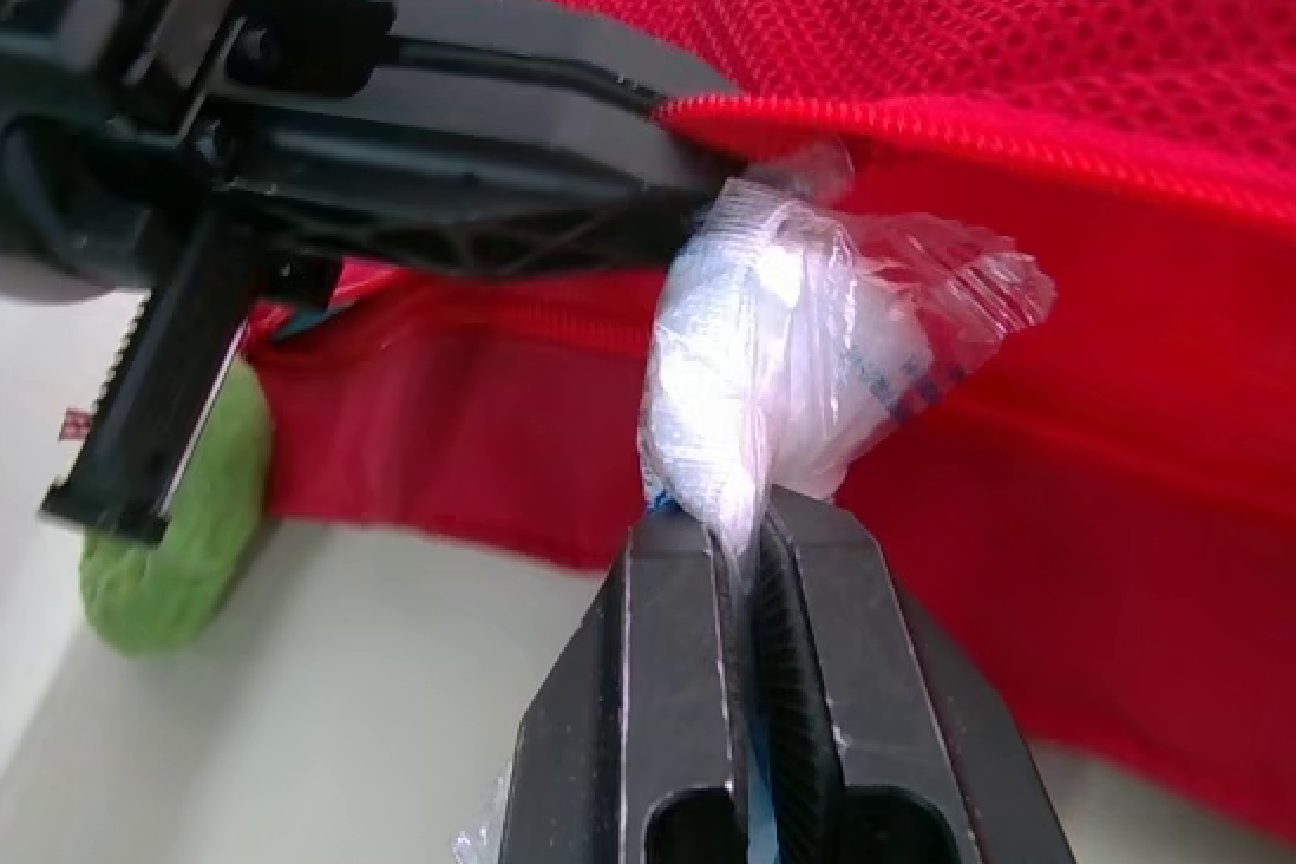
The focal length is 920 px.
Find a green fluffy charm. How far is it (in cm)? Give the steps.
Pixel: (149, 598)
Opposite edges: (99, 636), (270, 434)
Size in pixels = sqrt((270 - 99)^2 + (636 - 434)^2) = 265 px
Real size ≈ 6.4 cm
Distance from the camera = focal length * real size / size in pixels = 920 * 6.4 / 265 = 22.2 cm
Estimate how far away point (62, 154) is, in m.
0.115
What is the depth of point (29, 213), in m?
0.119
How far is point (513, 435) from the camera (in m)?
0.187
